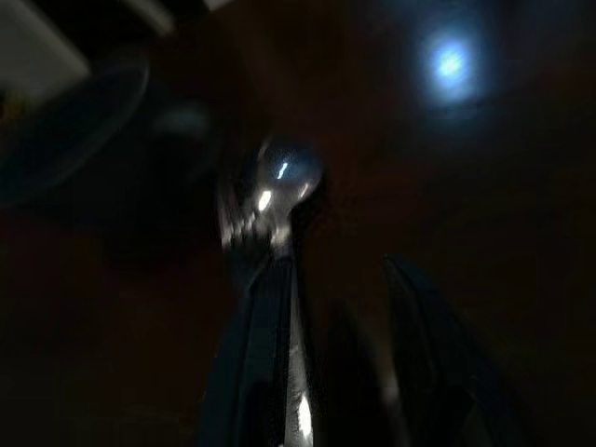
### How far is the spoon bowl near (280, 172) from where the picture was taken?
15.4 cm.

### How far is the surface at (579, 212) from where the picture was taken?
11.9 cm.

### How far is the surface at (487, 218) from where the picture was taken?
13.0 cm.

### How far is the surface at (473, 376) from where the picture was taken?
6.9 cm.

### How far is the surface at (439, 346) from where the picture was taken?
7.4 cm.

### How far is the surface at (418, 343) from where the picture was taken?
7.8 cm.

